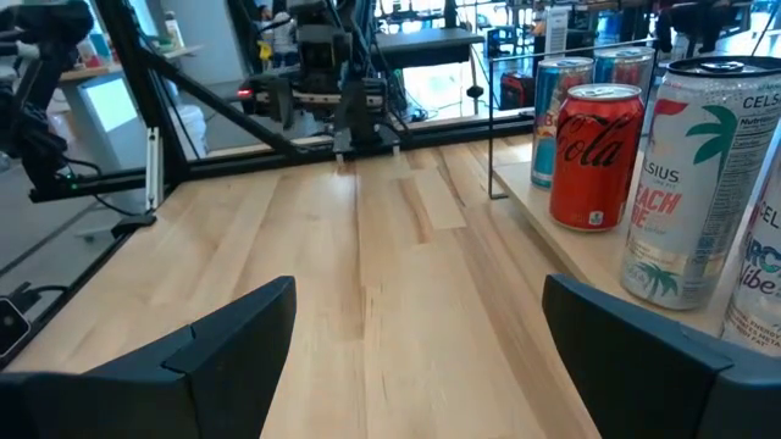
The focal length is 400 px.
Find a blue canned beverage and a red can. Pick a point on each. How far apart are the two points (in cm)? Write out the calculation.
Blue canned beverage: at (622, 62), depth ≈ 39.5 cm
Red can: at (601, 116), depth ≈ 30.8 cm
Difference in the image plane ≈ 10.5 cm
Depth difference = 39.5 − 30.8 = 8.7 cm
Straight-line distance = √(difference in the image plane² + depth difference²) = √(10.5² + 8.7²) = 13.6 cm
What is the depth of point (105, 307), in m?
0.426
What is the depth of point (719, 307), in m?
0.265
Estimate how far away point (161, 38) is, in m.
2.858
